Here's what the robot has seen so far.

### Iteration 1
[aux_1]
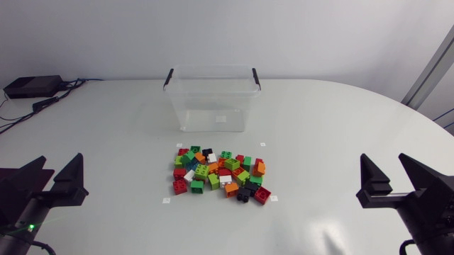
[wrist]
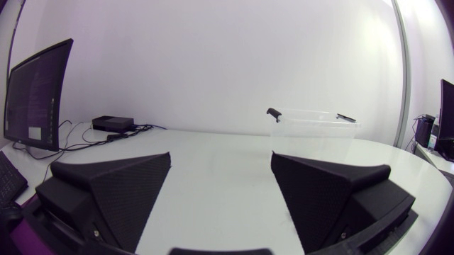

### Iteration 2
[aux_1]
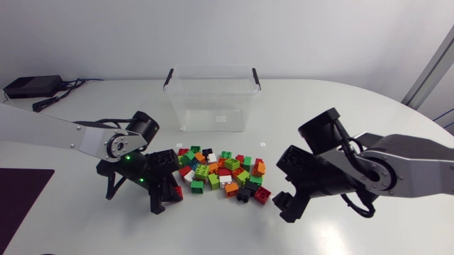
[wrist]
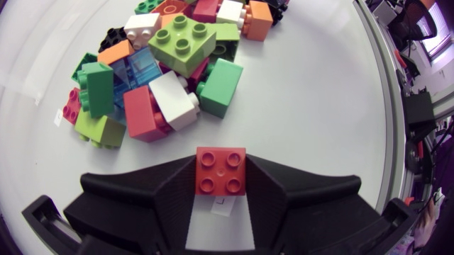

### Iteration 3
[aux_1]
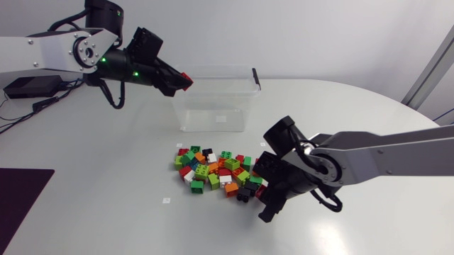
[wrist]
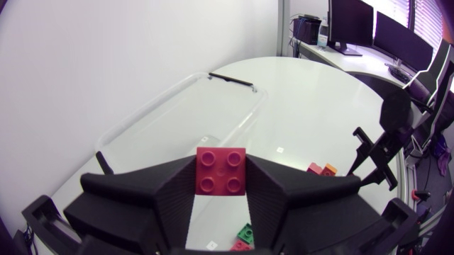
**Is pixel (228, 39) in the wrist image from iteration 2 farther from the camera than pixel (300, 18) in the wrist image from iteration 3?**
no

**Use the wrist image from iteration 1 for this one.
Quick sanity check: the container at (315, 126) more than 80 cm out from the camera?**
no

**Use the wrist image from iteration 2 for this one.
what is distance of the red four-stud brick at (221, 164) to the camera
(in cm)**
~9.7 cm

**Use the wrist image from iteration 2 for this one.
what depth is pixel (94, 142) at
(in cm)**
~8.6 cm

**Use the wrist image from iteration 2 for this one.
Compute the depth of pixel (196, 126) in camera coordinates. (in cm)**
~12.5 cm

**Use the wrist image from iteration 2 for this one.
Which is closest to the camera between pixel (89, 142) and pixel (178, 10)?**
pixel (89, 142)

